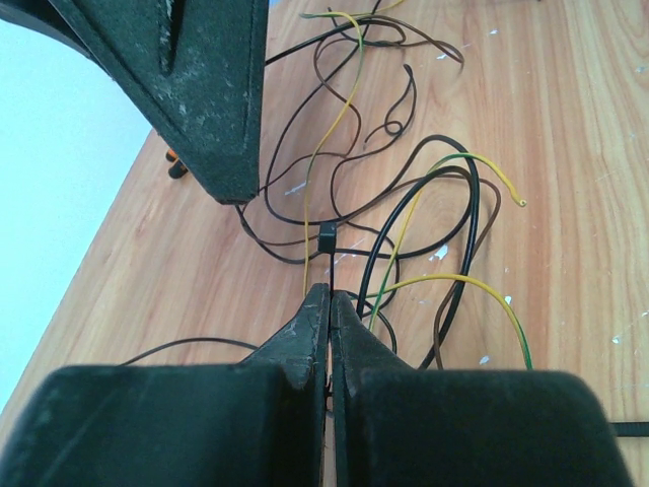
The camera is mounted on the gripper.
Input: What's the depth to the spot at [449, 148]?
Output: 23.2 centimetres
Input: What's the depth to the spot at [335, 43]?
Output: 39.1 centimetres
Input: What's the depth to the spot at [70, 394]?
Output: 3.3 centimetres
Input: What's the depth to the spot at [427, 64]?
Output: 28.3 centimetres
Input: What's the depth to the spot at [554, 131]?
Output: 19.5 centimetres
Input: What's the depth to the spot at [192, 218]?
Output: 39.8 centimetres
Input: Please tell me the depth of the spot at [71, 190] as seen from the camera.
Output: 56.6 centimetres
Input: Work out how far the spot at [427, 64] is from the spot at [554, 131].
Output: 12.2 centimetres
